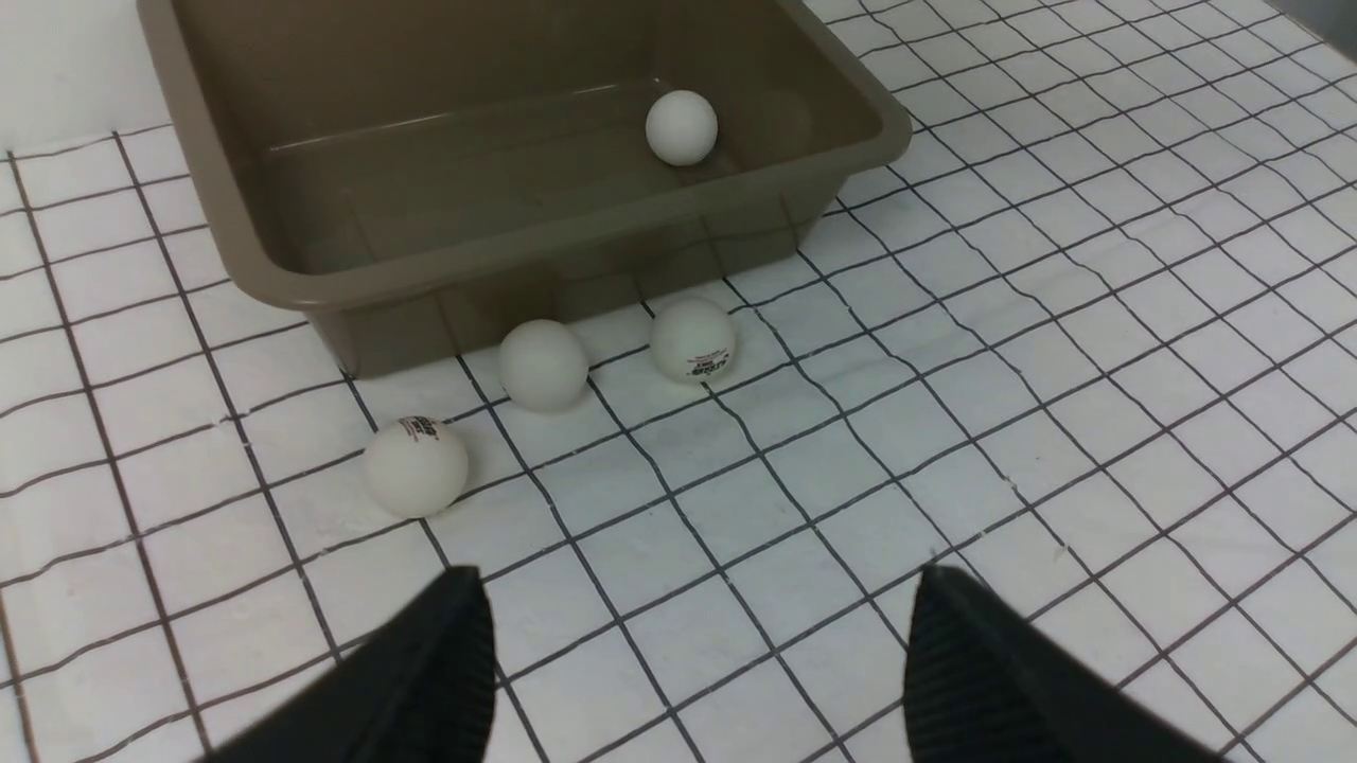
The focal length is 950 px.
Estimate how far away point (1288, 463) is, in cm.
47.6
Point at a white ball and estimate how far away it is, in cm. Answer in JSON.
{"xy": [417, 459], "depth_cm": 36.2}
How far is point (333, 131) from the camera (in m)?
0.501
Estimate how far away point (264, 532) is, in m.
0.371
